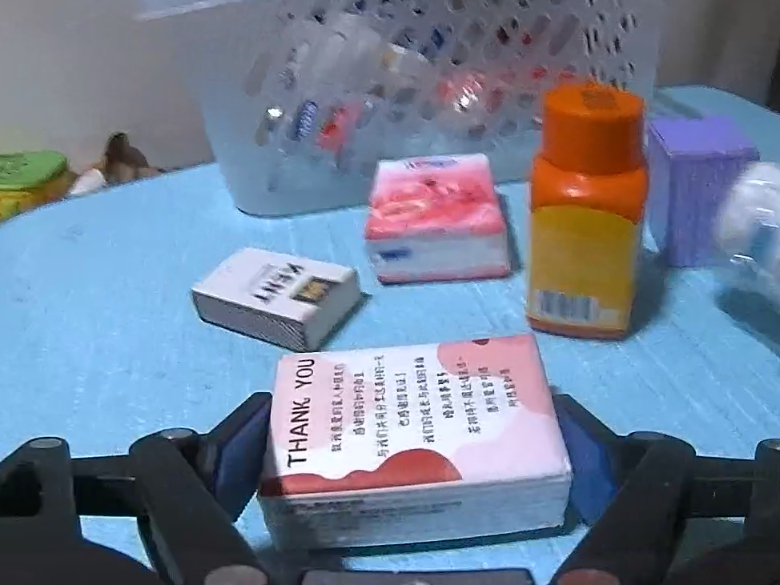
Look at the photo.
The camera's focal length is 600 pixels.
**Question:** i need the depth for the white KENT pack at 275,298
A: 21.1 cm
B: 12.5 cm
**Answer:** A

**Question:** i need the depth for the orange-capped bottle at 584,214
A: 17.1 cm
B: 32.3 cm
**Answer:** A

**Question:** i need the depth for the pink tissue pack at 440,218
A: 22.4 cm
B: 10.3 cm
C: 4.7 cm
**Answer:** A

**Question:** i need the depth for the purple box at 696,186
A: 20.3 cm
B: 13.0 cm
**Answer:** A

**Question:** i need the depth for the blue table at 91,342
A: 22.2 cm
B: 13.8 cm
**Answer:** A

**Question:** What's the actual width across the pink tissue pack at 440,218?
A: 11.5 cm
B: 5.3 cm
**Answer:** B

